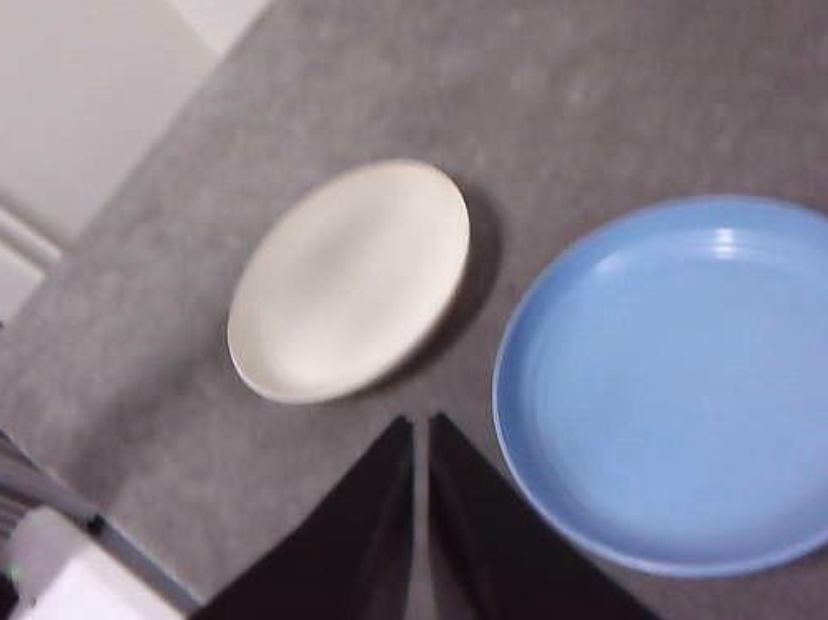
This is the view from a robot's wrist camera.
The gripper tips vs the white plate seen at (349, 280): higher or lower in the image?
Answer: Lower.
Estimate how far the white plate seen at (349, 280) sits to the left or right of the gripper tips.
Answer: 4.9 cm left.
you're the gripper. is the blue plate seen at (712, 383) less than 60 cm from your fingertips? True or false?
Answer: True.
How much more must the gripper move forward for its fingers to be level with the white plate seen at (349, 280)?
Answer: 39.3 cm.
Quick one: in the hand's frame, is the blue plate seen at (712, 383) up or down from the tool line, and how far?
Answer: 11.9 cm down.
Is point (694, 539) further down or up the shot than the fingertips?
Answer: Down.
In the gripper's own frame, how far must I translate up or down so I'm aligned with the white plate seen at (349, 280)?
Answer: 13.6 cm down.
